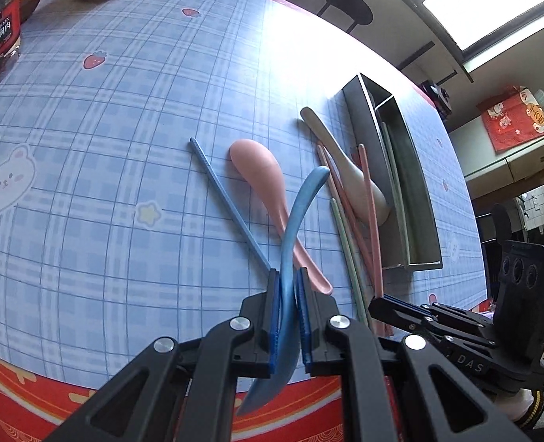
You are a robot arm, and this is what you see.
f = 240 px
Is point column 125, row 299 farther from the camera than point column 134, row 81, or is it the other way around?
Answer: point column 134, row 81
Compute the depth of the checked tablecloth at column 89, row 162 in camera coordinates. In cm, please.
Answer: roughly 13.7 cm
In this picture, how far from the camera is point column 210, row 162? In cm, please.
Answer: roughly 18.6 cm
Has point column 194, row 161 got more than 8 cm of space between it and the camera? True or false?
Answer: true
